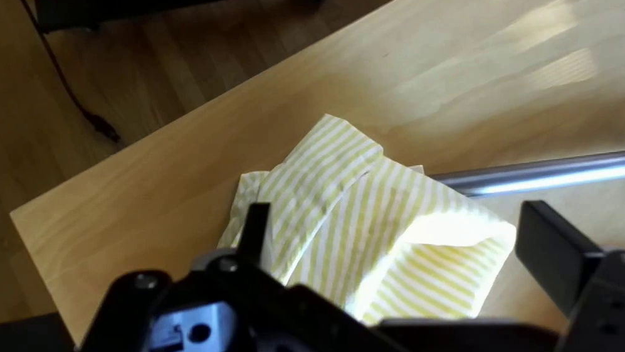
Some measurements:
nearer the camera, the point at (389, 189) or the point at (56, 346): the point at (389, 189)
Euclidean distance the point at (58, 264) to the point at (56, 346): 96 cm
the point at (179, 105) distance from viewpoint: 113 cm
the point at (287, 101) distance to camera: 35 cm
